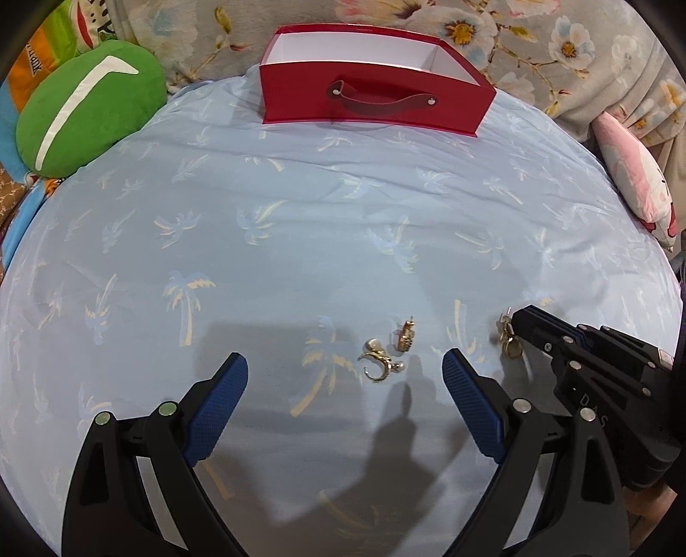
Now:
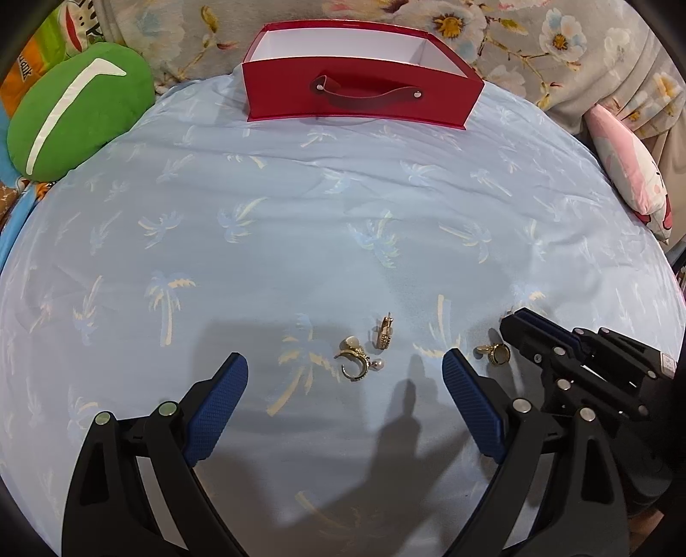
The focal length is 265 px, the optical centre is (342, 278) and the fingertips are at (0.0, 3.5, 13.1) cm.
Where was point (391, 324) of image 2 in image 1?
[413, 328]
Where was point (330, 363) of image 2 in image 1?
[353, 365]
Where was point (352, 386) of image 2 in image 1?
[374, 387]
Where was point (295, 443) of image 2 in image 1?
[317, 443]
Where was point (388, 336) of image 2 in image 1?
[410, 339]
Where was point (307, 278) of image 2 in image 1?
[328, 281]
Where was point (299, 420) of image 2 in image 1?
[322, 421]
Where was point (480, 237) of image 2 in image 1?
[493, 244]
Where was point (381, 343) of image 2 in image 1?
[403, 346]
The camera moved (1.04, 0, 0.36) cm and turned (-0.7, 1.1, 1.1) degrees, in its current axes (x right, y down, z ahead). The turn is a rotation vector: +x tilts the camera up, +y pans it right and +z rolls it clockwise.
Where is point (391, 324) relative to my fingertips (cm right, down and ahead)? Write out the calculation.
Same point in image 1: (413, 328)
Lens distortion: too large to triangulate
Estimated depth ≈ 15.3 cm
Right of the camera = (x - centre x) · depth / focal length = (391 - 342) · 15.3 / 265 = 2.8 cm
Down from the camera = (y - centre y) · depth / focal length = (324 - 278) · 15.3 / 265 = 2.7 cm
Offset = (right, down, depth) - fingertips = (2.8, 2.7, 15.3) - (0.0, 3.5, 13.1) = (2.8, -0.8, 2.2) cm
Would closing now pinch that exact spot? no
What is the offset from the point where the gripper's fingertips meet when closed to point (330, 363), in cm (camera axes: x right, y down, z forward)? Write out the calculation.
Same point in image 1: (353, 365)
Lens distortion: small
Without the rotation = (353, 365) rotated by (0.7, -1.1, -1.1) degrees = (350, 361)
Shift in x = 350 - 330 = 20 px
Pixels from centre = 350 - 342 = 8 px
Depth = (focal length · move right - pixels from centre · move ahead) / shift = (265 · 1.04 - 8 · 0.36) / 20 = (275.6 - 2.88) / 20 = 272.72 / 20 = 13.6 cm
Right of the camera ≈ -0.7 cm
Down from the camera ≈ 4.6 cm
Offset = (right, down, depth) - fingertips = (-0.7, 4.6, 13.6) - (0.0, 3.5, 13.1) = (-0.7, 1.1, 0.5) cm
Would closing now pinch that exact spot? maybe
